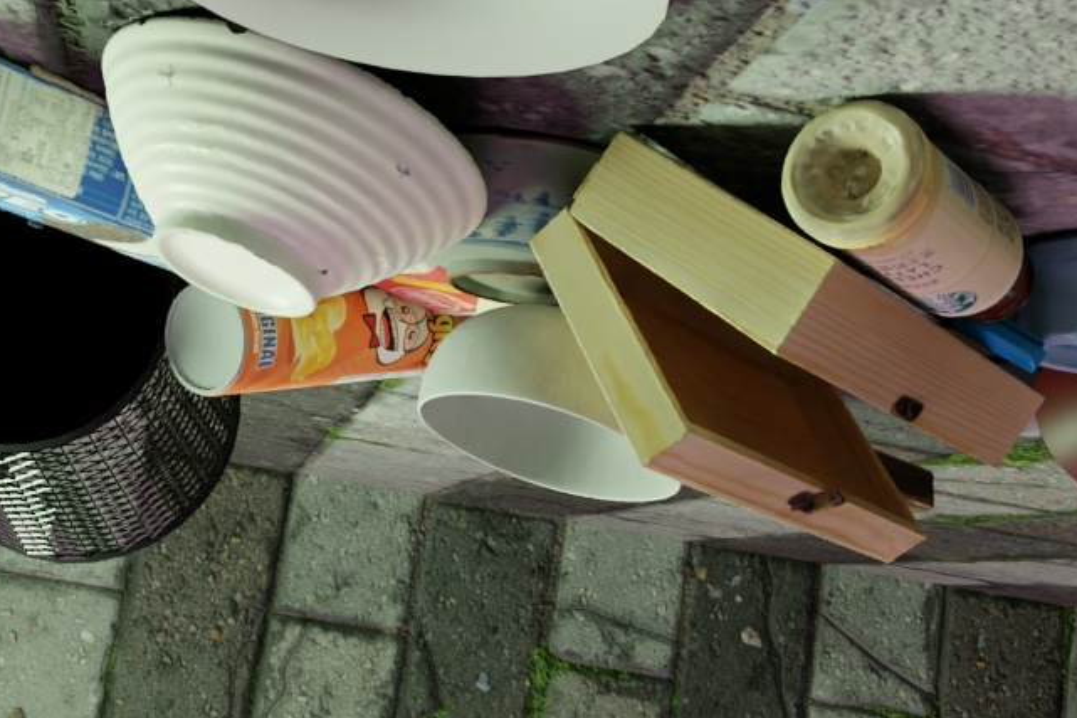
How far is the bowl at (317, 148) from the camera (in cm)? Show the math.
Edge pixels: (102, 85), (485, 213)
Actual span across the view ≈ 17.1 cm
Span in pixels = √((485 − 102)² + (213 − 85)²) = 404 px
Focal length ≈ 1540 px
Depth = focal length × actual span ÷ span in pixels = 1540 × 17.1 ÷ 404 = 65.2 cm
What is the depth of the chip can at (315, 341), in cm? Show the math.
Edge pixels: (166, 318), (464, 318)
Actual span across the view ≈ 17.6 cm
Span in pixels = 464 − 166 = 298 px
Depth = focal length × actual span ÷ span in pixels = 1540 × 17.6 ÷ 298 = 91.0 cm
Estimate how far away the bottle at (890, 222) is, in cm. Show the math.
Edge pixels: (792, 141), (1029, 287)
Actual span across the view ≈ 11.4 cm
Span in pixels = √((1029 − 792)² + (287 − 141)²) = 278 px
Depth = focal length × actual span ÷ span in pixels = 1540 × 11.4 ÷ 278 = 63.2 cm
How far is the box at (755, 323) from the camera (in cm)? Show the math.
Edge pixels: (570, 203), (997, 465)
Actual span across the view ≈ 23.2 cm
Span in pixels = √((997 − 570)² + (465 − 203)²) = 501 px
Depth = focal length × actual span ÷ span in pixels = 1540 × 23.2 ÷ 501 = 71.3 cm
